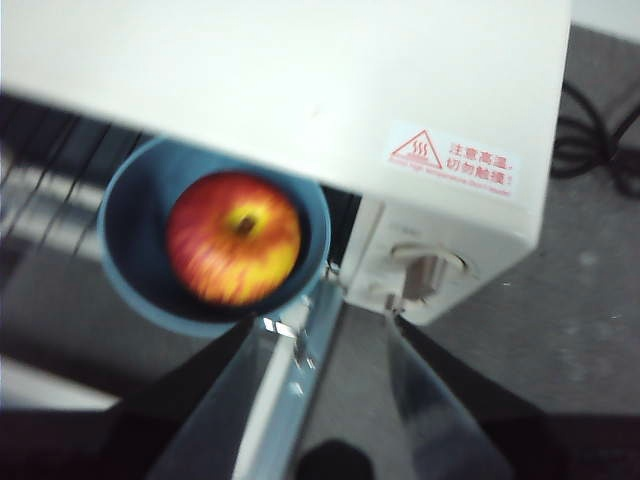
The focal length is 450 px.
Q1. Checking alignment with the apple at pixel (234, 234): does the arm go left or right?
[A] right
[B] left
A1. B

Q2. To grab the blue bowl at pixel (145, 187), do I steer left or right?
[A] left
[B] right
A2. A

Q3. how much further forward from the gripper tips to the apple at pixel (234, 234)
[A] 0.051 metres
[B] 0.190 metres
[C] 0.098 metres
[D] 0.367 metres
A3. C

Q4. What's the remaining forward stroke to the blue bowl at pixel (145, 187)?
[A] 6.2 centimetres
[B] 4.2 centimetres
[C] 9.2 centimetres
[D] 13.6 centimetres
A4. D

